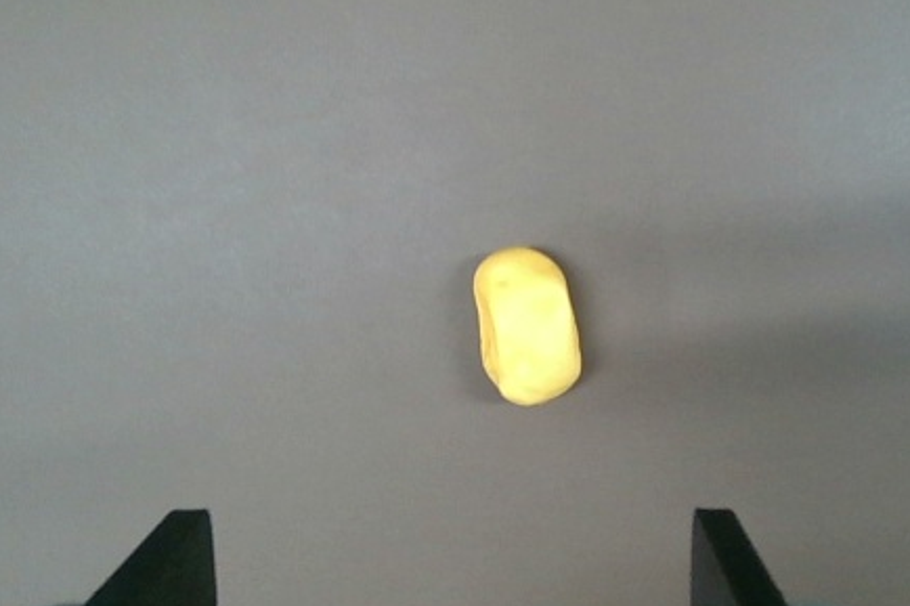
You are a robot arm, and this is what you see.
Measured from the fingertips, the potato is 10.4 inches away.
